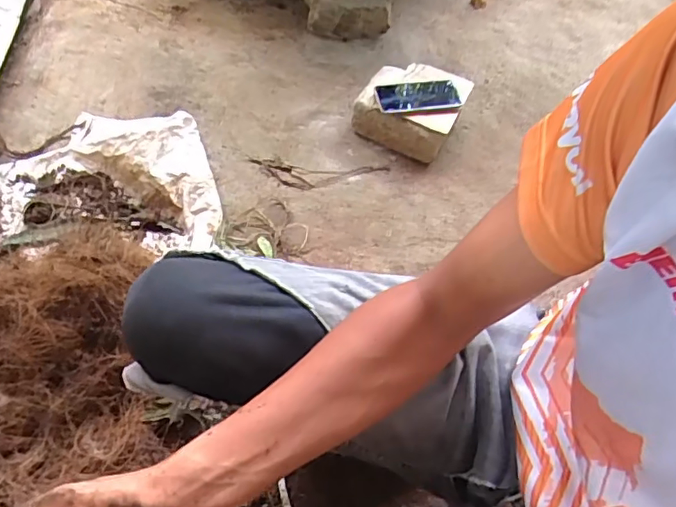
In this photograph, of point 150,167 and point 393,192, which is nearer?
point 150,167

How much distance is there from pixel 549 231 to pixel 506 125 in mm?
899

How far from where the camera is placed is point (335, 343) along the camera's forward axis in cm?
40.9

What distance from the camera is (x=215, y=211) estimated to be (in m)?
0.930

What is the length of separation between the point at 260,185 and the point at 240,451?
687 mm

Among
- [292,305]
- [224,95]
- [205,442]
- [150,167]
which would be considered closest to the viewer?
[205,442]

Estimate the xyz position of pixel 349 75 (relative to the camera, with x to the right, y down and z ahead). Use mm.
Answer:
(27, -413, 1226)

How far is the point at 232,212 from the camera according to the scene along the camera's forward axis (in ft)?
3.181

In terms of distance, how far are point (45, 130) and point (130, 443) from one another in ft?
2.195

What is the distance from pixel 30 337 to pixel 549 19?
1.320 meters

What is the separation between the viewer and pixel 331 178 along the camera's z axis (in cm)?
102.5

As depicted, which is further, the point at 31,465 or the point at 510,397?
the point at 31,465

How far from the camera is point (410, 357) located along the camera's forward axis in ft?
1.366

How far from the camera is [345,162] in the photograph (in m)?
1.046

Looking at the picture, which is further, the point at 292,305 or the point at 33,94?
the point at 33,94

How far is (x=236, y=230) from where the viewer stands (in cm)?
93.6

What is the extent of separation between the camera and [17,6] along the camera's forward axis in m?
1.129

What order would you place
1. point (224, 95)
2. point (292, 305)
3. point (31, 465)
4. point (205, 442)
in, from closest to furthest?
point (205, 442), point (292, 305), point (31, 465), point (224, 95)

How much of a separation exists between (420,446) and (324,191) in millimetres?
611

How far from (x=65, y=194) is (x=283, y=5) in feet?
2.275

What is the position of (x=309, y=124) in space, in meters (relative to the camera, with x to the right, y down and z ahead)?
(-0.060, -0.269, 1.105)

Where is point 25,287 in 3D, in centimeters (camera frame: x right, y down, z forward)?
(-42.9, 4.7, 72.6)

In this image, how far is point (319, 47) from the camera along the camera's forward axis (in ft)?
4.122
